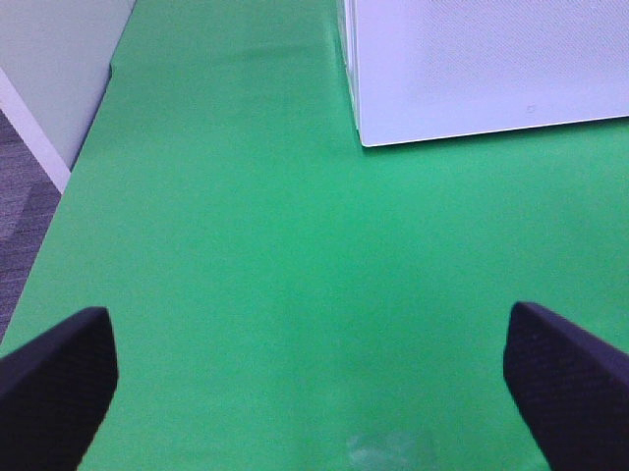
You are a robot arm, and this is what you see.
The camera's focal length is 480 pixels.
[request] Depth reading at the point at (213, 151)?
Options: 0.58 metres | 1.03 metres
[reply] 0.58 metres
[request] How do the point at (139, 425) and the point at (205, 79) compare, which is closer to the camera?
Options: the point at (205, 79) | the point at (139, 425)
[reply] the point at (139, 425)
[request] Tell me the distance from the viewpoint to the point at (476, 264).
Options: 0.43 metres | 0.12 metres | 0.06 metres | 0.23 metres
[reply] 0.43 metres
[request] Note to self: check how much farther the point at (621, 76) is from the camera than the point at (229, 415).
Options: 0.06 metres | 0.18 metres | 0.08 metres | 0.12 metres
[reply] 0.12 metres
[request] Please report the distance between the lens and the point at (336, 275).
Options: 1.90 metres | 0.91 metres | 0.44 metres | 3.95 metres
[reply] 0.44 metres
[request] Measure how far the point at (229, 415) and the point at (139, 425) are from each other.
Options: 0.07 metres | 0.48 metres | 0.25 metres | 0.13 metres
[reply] 0.07 metres
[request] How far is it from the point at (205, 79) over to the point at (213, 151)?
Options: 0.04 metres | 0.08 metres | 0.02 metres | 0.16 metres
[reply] 0.16 metres
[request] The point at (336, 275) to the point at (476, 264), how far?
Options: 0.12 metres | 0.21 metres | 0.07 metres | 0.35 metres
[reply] 0.12 metres
